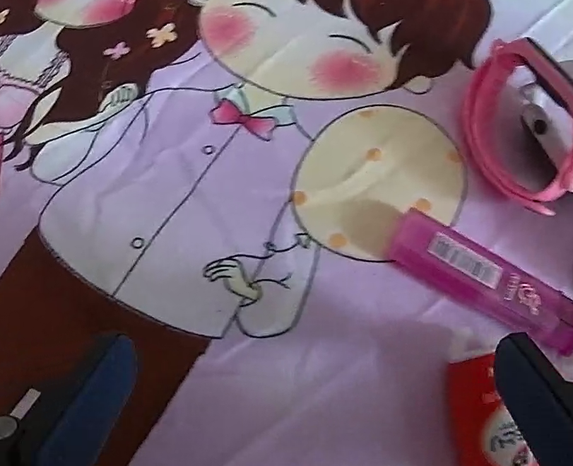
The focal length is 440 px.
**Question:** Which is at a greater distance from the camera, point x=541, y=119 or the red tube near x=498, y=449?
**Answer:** point x=541, y=119

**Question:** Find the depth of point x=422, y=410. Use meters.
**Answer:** about 0.126 metres

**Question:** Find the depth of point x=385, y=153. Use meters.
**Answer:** about 0.156 metres

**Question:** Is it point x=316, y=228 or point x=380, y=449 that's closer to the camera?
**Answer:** point x=380, y=449

